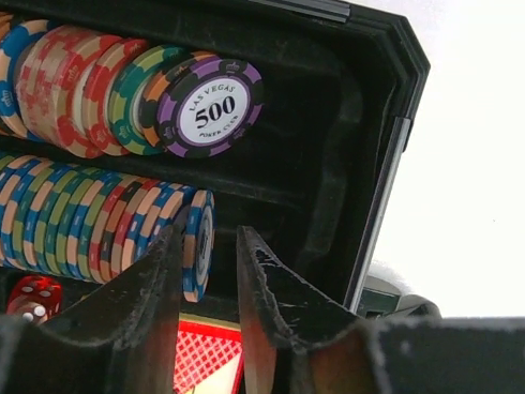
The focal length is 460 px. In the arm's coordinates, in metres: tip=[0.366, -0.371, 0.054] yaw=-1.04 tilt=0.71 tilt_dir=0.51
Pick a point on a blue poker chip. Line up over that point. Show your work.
Blue poker chip: at (199, 217)
Spot straight below the gripper: (208, 230)
Gap right in the image ≈ -0.003 m
Gap up in the image ≈ 0.005 m
Image right, in the arm's axes = (cos(yaw), sin(yaw)) = (cos(-1.04), sin(-1.04)) = (0.506, -0.862)
Image up, in the arm's axes = (-sin(yaw), cos(yaw)) = (0.862, 0.506)
Move = gap right × image right + gap up × image up = -0.003 × (0.506, -0.862) + 0.005 × (0.862, 0.506) = (0.003, 0.005) m
Target = tip + move = (0.366, -0.371) + (0.003, 0.005) = (0.369, -0.366) m
Length of the move = √(0.003² + 0.005²) = 0.006 m
Already lined up (within 0.02 m)? 0.006 < 0.02, so yes
